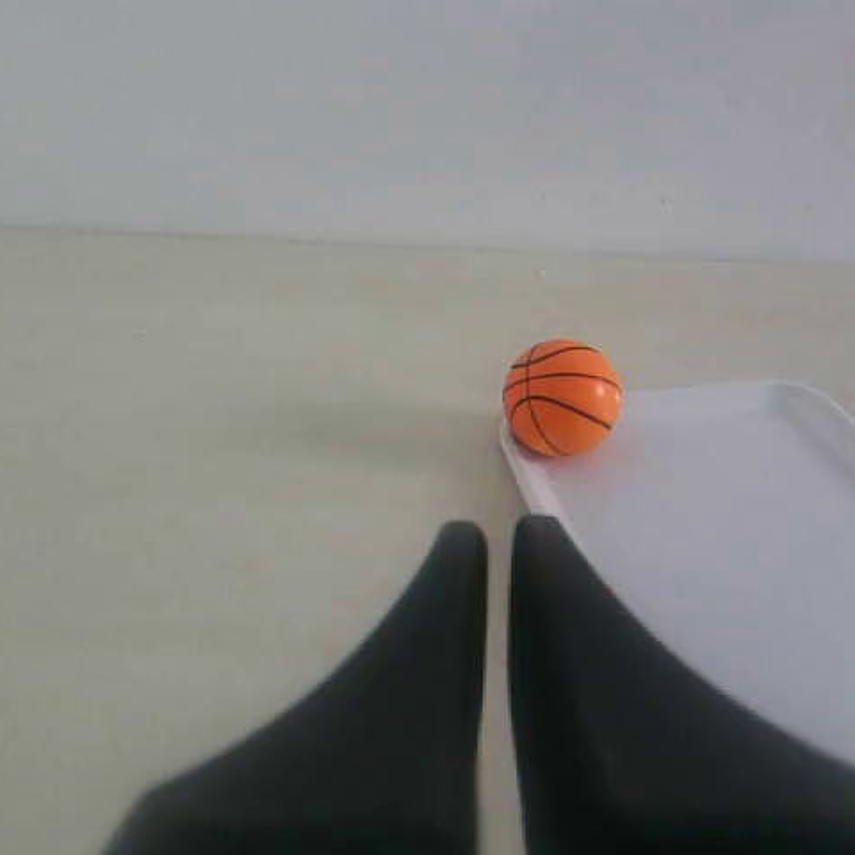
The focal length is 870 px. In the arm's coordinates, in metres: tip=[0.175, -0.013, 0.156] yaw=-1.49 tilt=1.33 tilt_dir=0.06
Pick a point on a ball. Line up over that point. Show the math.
Ball: at (563, 387)
Going straight down, the gripper lands: below the picture
Gap right in the picture ≈ 0.038 m
Gap up in the picture ≈ 0.265 m
Picture right, in the arm's axes = (cos(yaw), sin(yaw)) = (cos(-1.49), sin(-1.49)) = (0.081, -0.997)
Picture up, in the arm's axes = (-sin(yaw), cos(yaw)) = (0.997, 0.081)
Move = gap right * picture right + gap up * picture up = 0.038 * (0.081, -0.997) + 0.265 * (0.997, 0.081) = (0.267, -0.016) m
Goal = tip + move = (0.175, -0.013) + (0.267, -0.016) = (0.442, -0.029) m
Length of the move = sqrt(0.267^2 + (-0.016)^2) = 0.267 m
Lined up to begin with (within 0.02 m)? 0.267 >= 0.02, so no
